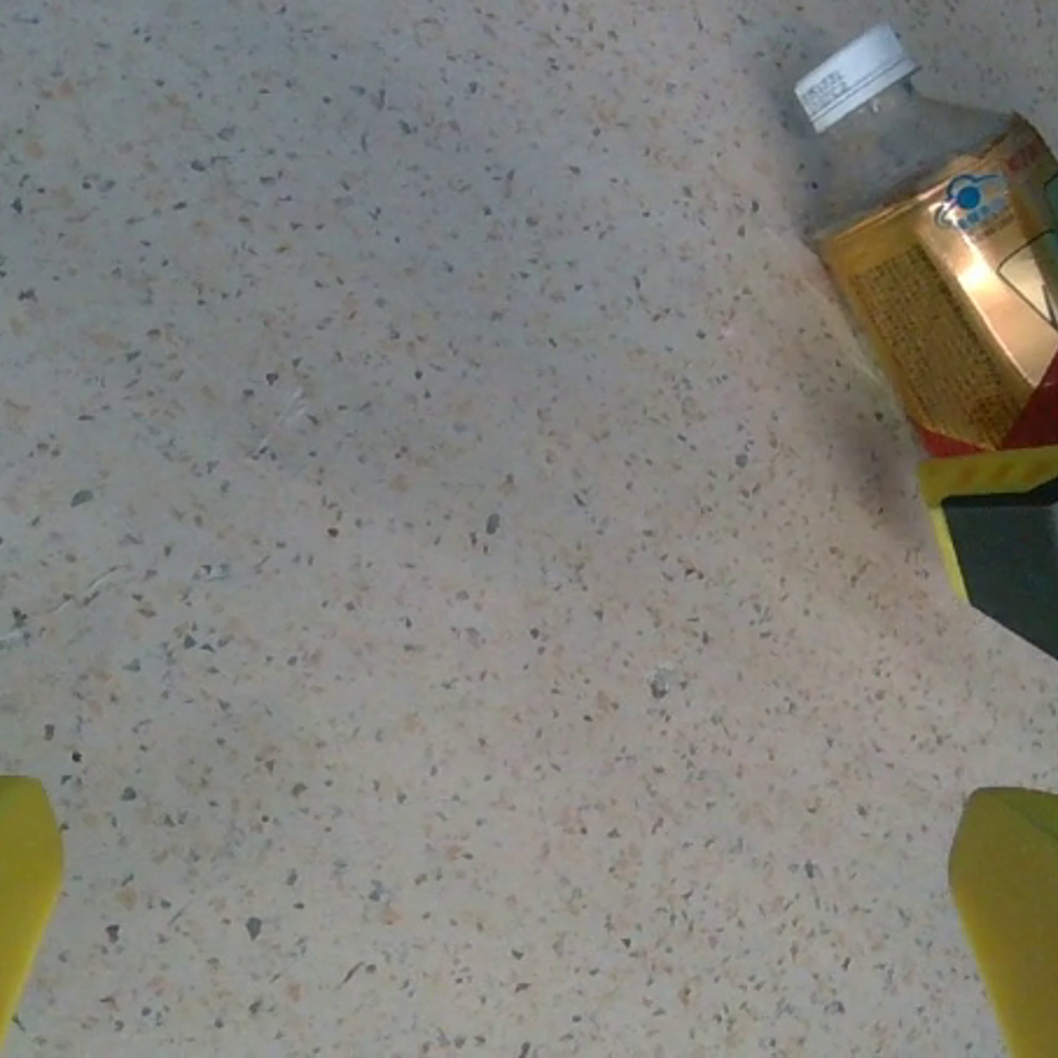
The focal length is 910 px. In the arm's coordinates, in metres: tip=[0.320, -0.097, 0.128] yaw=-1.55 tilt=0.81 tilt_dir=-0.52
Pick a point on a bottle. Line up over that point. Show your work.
Bottle: pixel (947, 288)
Spot straight below the gripper: (246, 749)
Gap right in the picture ~ 0.172 m
Gap up in the picture ~ 0.121 m
Picture right, in the arm's axes = (cos(yaw), sin(yaw)) = (cos(-1.55), sin(-1.55)) = (0.021, -1.000)
Picture up, in the arm's axes = (-sin(yaw), cos(yaw)) = (1.000, 0.021)
Move = gap right * picture right + gap up * picture up = 0.172 * (0.021, -1.000) + 0.121 * (1.000, 0.021) = (0.125, -0.169) m
Target = tip + move = (0.320, -0.097) + (0.125, -0.169) = (0.445, -0.266) m
Length of the move = sqrt(0.125**2 + (-0.169)**2) = 0.210 m
Lined up before the move (within 0.02 m)? 0.210 >= 0.02, so no
